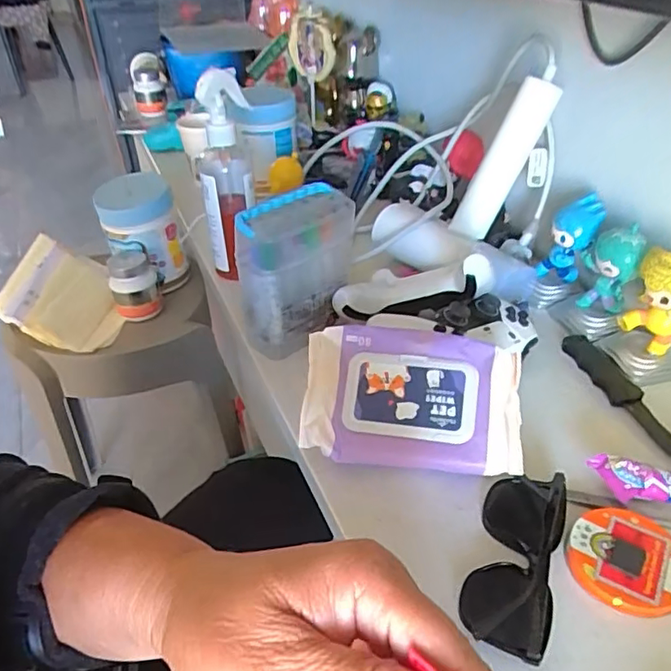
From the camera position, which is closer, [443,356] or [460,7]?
[443,356]

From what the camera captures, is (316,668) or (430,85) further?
(430,85)

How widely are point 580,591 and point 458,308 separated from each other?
0.240 meters

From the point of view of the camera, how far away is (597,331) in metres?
0.565

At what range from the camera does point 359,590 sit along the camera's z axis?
0.170 meters

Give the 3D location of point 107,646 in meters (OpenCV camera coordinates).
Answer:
(-0.097, 0.132, 0.224)

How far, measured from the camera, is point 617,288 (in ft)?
1.807

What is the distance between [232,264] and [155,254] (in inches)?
5.57

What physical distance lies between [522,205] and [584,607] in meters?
0.497

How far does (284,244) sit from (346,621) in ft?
1.175

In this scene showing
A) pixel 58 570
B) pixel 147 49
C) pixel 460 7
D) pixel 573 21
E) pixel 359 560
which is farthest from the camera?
pixel 147 49

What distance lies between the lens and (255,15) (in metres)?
1.230

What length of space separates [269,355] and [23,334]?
33.5 cm

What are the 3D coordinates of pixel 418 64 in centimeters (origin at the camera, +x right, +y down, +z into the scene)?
(12.0, -38.8, 86.0)

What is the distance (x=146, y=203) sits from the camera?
2.334 feet

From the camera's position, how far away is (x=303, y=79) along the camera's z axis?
976mm

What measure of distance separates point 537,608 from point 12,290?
67.0 centimetres

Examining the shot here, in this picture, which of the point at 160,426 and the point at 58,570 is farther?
the point at 160,426

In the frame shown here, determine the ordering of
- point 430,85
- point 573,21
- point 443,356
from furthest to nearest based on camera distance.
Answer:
1. point 430,85
2. point 573,21
3. point 443,356

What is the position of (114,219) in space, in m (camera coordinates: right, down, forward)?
(-0.275, -0.141, 0.711)

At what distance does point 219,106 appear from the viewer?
22.39 inches

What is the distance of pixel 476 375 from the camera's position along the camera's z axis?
40.8 cm

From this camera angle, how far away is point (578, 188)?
0.629 meters
